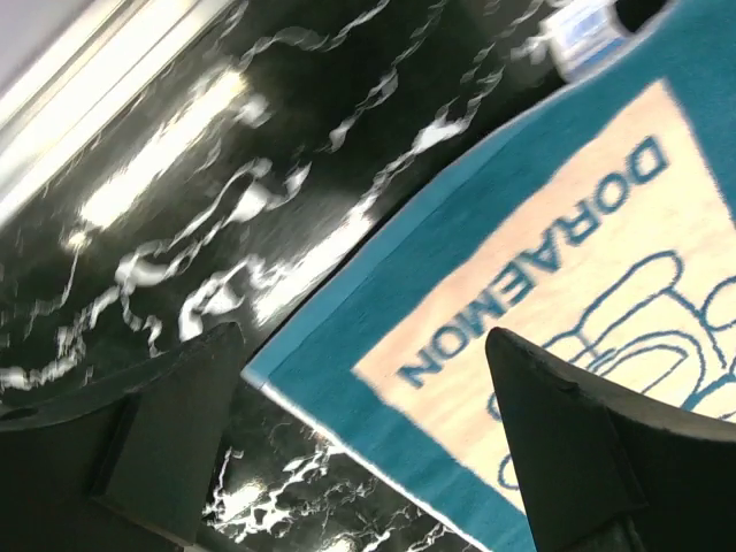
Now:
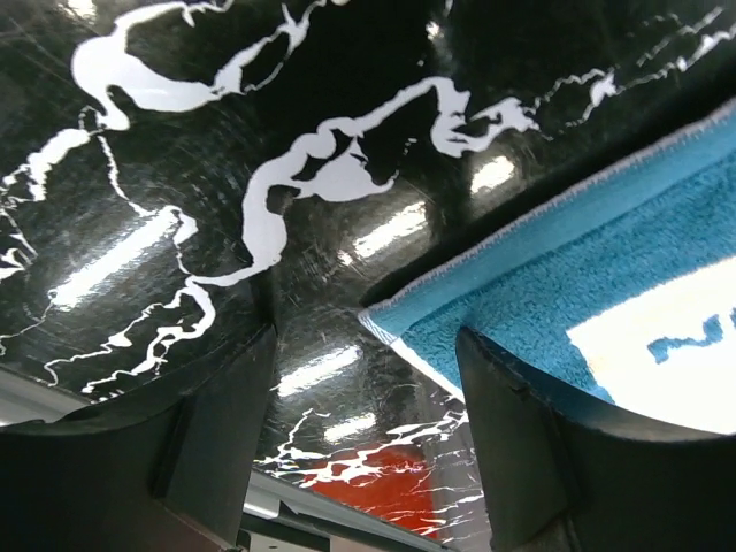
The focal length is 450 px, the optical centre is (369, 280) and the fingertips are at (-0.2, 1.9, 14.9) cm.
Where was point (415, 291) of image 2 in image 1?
[265, 352]
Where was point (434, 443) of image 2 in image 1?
[318, 478]
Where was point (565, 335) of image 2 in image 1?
[350, 373]
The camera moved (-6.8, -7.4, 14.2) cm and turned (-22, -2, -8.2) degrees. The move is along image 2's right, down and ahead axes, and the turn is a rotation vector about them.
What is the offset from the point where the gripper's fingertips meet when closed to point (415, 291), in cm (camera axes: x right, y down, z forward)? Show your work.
Same point in image 1: (265, 352)
Lens distortion: small
Without the rotation = (265, 352) rotated by (22, 2, 8.2) degrees = (283, 163)
Disparity in x = 283 − 415 = -132 px
Pixels from centre = 283 − 369 = -86 px
Depth = (focal length × move right − pixels from centre × move ahead) ÷ disparity = (450 × (-6.8) − (-86) × 14.2) ÷ (-132) = (-3060 − (-1221.2)) ÷ (-132) = -1838.8 ÷ (-132) = 13.9 cm
Right of the camera = (x − centre x) × depth ÷ focal length = (415 − 369) × 13.9 ÷ 450 = 1.4 cm
Down from the camera = (y − centre y) × depth ÷ focal length = (291 − 280) × 13.9 ÷ 450 = 0.3 cm
Offset = (right, down, depth) − fingertips = (1.4, 0.3, 13.9) − (-0.2, 1.9, 14.9) = (1.6, -1.6, -1.0) cm
Between the fingers? no
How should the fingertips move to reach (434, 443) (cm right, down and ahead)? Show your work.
Same point in image 1: (318, 478)
Lens distortion: small
Without the rotation = (318, 478) rotated by (22, 2, 8.2) degrees = (324, 287)
Disparity in y = 287 − 443 = -156 px
Pixels from centre = 287 − 280 = 7 px
Depth = (focal length × move down − pixels from centre × move ahead) ÷ disparity = (450 × (-7.4) − 7 × 14.2) ÷ (-156) = (-3330 − 99.4) ÷ (-156) = -3429.4 ÷ (-156) = 22.0 cm
Right of the camera = (x − centre x) × depth ÷ focal length = (434 − 369) × 22.0 ÷ 450 = 3.2 cm
Down from the camera = (y − centre y) × depth ÷ focal length = (443 − 280) × 22.0 ÷ 450 = 8.0 cm
Offset = (right, down, depth) − fingertips = (3.2, 8.0, 22.0) − (-0.2, 1.9, 14.9) = (3.4, 6.1, 7.1) cm
Between the fingers? no
